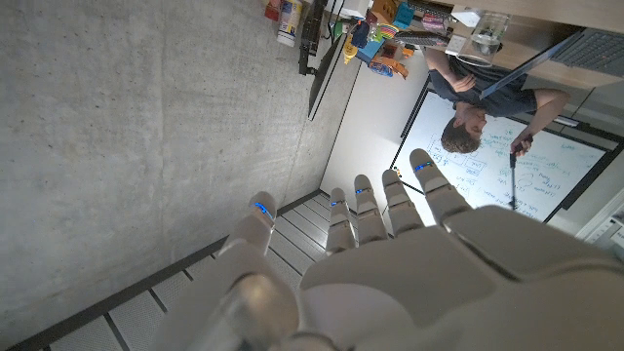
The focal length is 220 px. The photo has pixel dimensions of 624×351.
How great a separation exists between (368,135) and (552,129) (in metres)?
1.44

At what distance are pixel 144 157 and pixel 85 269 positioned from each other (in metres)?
0.55

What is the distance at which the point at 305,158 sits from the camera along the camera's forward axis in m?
2.30

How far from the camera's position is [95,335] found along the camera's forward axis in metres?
1.04

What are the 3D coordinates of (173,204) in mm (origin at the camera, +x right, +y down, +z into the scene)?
(-801, 95, 1236)

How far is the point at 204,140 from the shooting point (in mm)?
1223

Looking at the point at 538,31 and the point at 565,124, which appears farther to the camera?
the point at 565,124

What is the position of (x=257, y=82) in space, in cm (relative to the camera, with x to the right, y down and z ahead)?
(-34.6, -59.9, 135.5)

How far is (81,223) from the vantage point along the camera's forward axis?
0.91 m

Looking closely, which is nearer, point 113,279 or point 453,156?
point 113,279

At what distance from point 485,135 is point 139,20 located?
86.58 inches

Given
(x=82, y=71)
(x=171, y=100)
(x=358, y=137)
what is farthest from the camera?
(x=358, y=137)

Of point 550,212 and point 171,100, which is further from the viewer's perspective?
point 550,212

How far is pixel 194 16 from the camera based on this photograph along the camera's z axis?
36.96 inches

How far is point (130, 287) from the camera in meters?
1.24

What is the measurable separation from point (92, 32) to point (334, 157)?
2295 millimetres

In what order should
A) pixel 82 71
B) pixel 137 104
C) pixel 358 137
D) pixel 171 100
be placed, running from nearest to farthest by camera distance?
pixel 82 71, pixel 137 104, pixel 171 100, pixel 358 137

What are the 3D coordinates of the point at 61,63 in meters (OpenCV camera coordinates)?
(-0.797, -0.357, 0.686)

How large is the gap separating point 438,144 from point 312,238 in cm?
136.9

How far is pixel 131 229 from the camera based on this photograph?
1102mm

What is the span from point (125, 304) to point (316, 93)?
4.807 feet

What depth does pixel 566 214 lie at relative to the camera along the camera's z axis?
5.511 feet

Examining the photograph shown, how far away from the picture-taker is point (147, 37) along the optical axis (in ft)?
2.74
